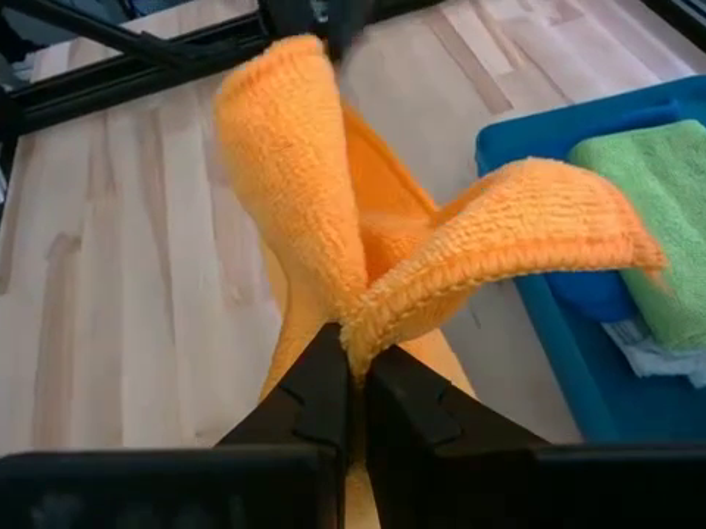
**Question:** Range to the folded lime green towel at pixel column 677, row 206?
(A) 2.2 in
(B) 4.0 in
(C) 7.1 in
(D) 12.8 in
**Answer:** D

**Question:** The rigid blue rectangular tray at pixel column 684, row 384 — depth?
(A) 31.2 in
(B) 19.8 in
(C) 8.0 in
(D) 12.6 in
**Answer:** D

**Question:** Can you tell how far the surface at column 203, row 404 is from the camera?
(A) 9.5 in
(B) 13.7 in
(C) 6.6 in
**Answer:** B

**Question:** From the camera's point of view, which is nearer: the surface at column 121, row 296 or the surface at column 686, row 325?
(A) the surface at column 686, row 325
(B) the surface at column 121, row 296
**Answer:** A

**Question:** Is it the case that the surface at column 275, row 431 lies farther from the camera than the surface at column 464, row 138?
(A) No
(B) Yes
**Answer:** A

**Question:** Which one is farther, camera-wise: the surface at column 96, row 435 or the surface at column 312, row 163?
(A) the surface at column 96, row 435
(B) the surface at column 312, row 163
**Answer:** A

